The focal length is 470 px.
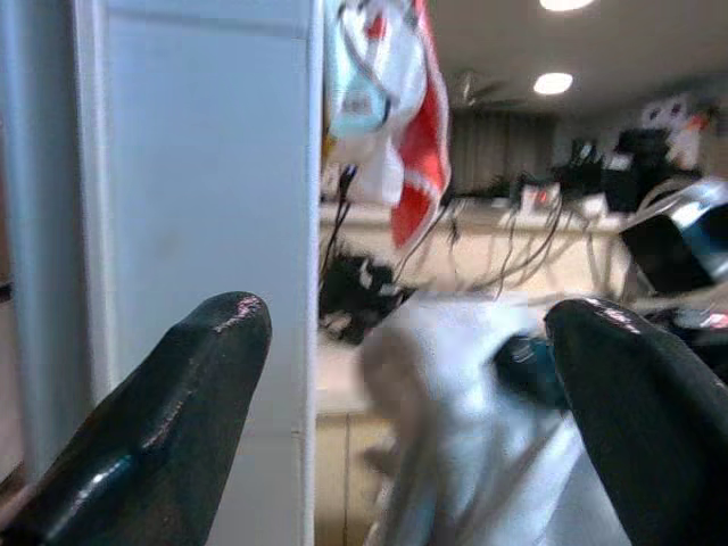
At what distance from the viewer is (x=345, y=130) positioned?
41.4 centimetres

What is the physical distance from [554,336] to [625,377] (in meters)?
0.025

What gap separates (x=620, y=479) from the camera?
76 mm

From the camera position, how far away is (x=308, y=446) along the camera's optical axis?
0.353 meters

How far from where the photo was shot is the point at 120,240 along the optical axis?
0.299m

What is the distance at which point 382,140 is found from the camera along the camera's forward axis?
415mm

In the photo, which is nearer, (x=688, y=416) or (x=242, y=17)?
(x=688, y=416)

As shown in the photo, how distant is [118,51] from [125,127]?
1.78 inches

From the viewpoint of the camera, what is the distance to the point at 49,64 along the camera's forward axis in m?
0.270

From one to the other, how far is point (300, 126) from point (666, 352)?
0.951 ft

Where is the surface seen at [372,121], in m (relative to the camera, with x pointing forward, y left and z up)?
(0.409, -0.003, 0.136)

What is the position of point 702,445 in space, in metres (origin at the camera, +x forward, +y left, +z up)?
(0.060, -0.044, -0.022)

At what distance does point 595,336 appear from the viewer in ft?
0.278

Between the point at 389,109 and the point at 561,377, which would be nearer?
the point at 561,377

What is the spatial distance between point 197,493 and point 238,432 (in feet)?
0.057

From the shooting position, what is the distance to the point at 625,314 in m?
0.085

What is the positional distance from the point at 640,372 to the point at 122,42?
1.070 feet

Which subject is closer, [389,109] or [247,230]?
[247,230]

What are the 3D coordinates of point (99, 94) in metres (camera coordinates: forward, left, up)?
(0.280, 0.165, 0.110)

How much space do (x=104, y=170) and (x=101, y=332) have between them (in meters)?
0.105

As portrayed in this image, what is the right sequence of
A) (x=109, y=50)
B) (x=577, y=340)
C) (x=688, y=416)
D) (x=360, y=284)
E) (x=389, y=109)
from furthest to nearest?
(x=360, y=284) → (x=389, y=109) → (x=109, y=50) → (x=577, y=340) → (x=688, y=416)

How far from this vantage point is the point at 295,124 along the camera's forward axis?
31.9 cm

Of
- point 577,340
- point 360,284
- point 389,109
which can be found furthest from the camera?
point 360,284
